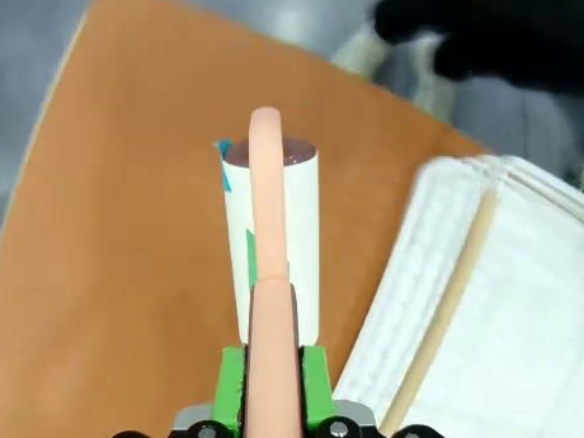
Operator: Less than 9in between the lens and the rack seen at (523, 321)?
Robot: No
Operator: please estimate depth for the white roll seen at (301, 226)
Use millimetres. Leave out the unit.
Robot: 171
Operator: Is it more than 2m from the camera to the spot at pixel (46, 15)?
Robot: No
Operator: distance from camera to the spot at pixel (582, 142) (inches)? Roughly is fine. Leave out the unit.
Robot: 53
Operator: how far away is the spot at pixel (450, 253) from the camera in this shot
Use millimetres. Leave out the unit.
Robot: 452
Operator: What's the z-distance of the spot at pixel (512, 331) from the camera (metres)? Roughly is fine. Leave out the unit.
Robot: 0.48
